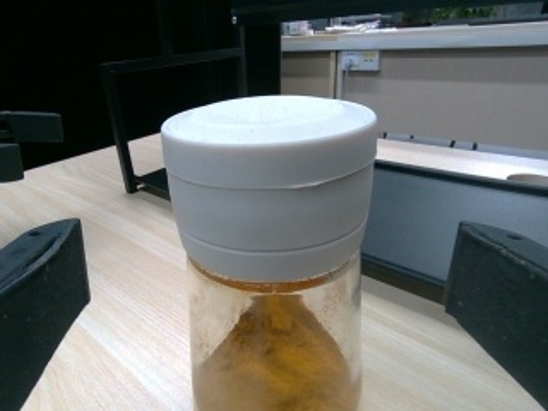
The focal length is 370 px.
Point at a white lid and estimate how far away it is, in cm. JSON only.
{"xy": [271, 154], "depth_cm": 7.5}
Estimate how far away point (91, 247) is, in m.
0.319
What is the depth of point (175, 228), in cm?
34.1
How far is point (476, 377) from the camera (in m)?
0.184
